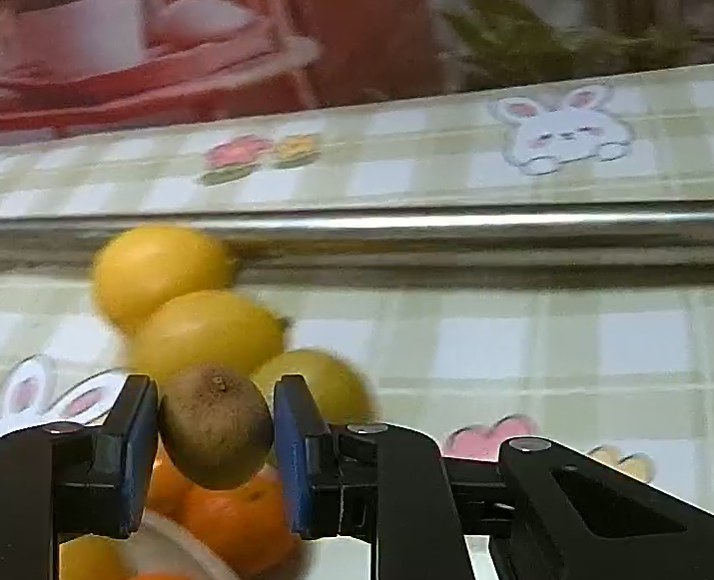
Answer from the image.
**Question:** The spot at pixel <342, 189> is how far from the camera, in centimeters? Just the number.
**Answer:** 44.1

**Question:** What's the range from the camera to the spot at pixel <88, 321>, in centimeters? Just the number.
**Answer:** 40.2

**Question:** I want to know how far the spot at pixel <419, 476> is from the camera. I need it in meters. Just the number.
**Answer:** 0.089

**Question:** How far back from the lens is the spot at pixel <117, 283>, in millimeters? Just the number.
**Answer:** 339

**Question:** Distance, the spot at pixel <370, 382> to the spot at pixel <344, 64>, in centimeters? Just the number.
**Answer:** 47.5

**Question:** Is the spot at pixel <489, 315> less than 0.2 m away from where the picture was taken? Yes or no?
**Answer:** No.

